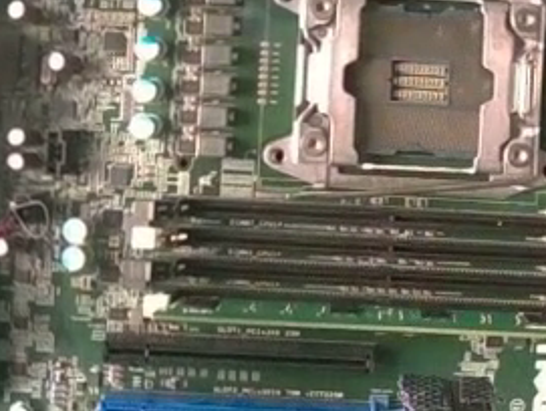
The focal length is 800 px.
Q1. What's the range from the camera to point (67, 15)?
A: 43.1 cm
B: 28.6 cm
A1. B

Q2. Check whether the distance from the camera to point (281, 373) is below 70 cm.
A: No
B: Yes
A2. B

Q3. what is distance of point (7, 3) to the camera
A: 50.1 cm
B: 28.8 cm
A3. B

